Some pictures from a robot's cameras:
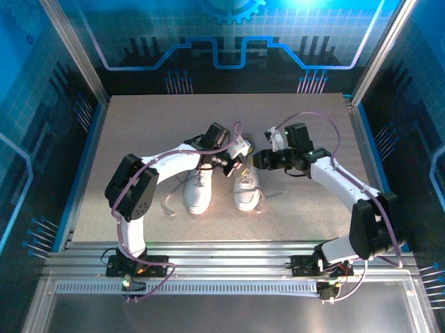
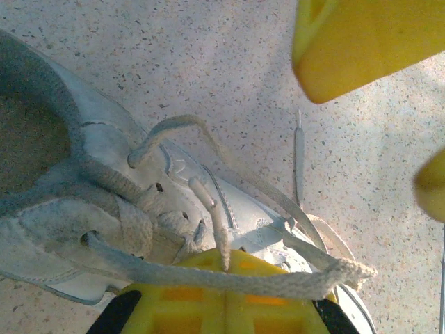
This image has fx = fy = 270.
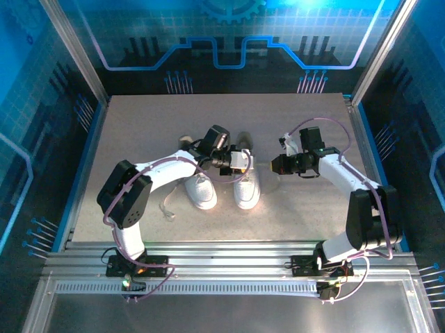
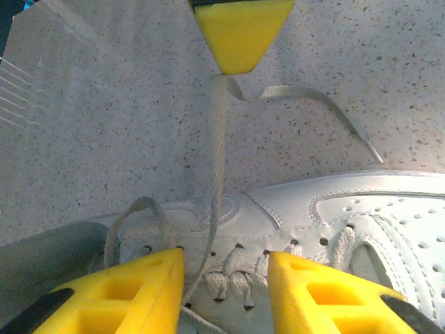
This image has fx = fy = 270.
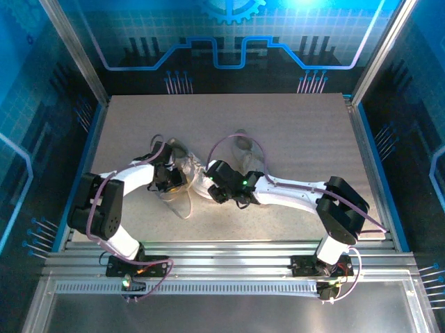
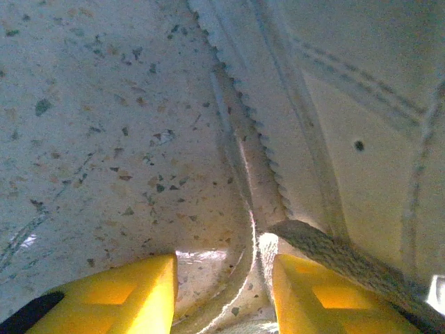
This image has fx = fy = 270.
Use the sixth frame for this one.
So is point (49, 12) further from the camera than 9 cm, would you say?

No

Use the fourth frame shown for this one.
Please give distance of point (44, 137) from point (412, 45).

Looks like 40.7 cm.

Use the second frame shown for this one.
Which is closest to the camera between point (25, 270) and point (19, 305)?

Point (25, 270), it seems.

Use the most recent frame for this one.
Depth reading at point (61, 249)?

It's about 7.9 cm away.

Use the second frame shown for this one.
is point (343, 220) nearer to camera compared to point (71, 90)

No

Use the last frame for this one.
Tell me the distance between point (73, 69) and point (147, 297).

5.8 cm

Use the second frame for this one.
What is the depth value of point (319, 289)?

Looks like 6.4 cm.

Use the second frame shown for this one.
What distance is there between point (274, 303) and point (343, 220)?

Straight line: 18.5 cm.

